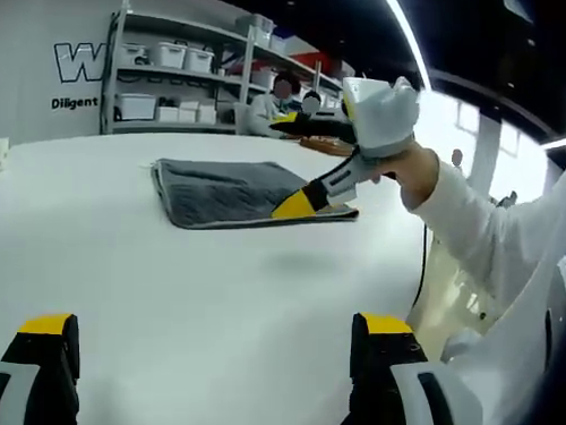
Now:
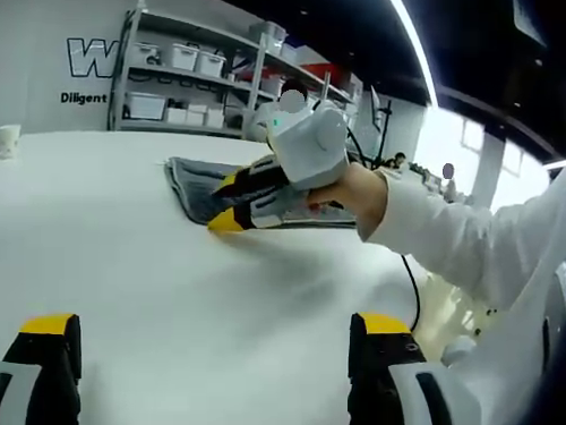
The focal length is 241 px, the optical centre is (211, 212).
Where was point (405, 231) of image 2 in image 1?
moved
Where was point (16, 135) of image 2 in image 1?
[5, 148]
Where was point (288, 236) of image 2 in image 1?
[279, 233]
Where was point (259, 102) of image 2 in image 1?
[251, 95]
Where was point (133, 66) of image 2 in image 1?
[121, 67]
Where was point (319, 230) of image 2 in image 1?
[310, 226]
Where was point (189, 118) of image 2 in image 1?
[181, 116]
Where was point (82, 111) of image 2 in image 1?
[73, 116]
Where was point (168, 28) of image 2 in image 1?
[154, 28]
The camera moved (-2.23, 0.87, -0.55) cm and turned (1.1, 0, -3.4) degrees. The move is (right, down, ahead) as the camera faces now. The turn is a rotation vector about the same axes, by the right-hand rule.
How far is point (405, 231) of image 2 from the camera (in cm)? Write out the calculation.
In image 1: it moved, so can't triangulate
Depth ~ 20.2 cm
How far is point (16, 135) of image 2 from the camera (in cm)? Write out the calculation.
In image 1: (5, 148)
Lens distortion: too large to triangulate
Depth ~ 45.0 cm
